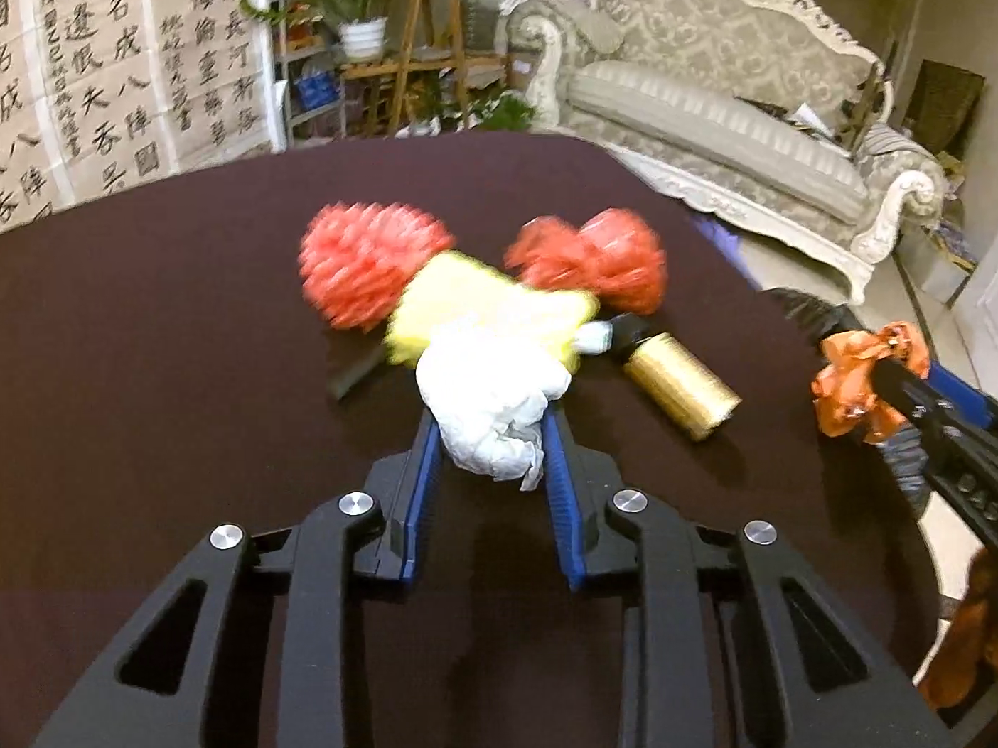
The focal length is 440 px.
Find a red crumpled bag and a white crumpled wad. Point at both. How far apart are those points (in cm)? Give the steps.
Red crumpled bag: pixel (593, 262), depth ≈ 20.1 cm
White crumpled wad: pixel (490, 397), depth ≈ 10.8 cm
Gap in the image plane ≈ 6.6 cm
Depth gap = 20.1 - 10.8 = 9.3 cm
Straight-line distance = √(gap in the image plane² + depth gap²) = √(6.6² + 9.3²) = 11.4 cm
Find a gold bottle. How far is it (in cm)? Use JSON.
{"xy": [682, 386], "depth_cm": 17.2}
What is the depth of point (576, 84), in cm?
147.6
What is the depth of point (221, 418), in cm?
15.6
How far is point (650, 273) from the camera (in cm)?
20.0
